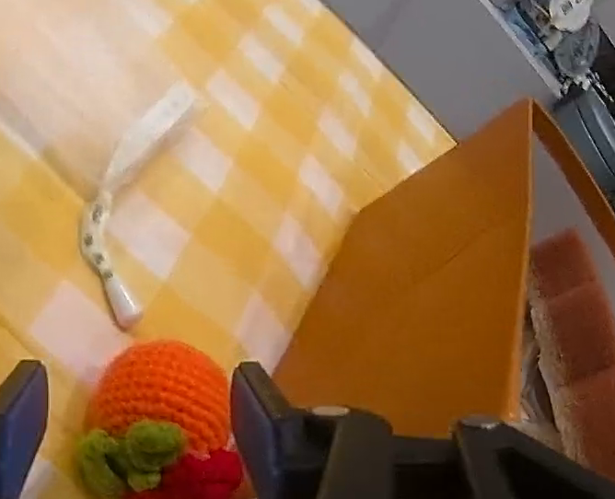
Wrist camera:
distance the spot at <18, 63> and the spot at <579, 456>
Give it in inches.
Answer: Around 10.0 inches.
I'd like the distance from the camera to the spot at <517, 204>. Give it in inches.
Answer: Around 9.1 inches.
the depth at the spot at <18, 63> in inches?
Answer: Around 9.3 inches.
Would the spot at <579, 456> be farther from the viewpoint than the spot at <513, 455>?
Answer: Yes.
